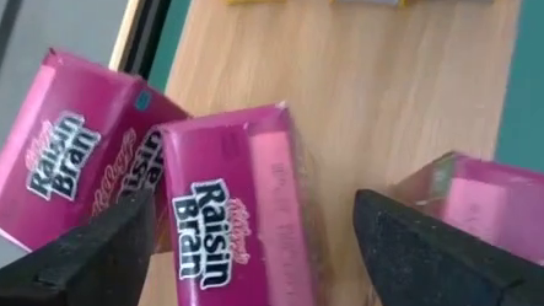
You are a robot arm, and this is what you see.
Should the operator aim the camera further right or left to push the pink box near (533, 213) out of the frame sooner?
left
If this photo were flipped top-to-bottom, on which side would the pink box near (533, 213) appear, right or left?
right
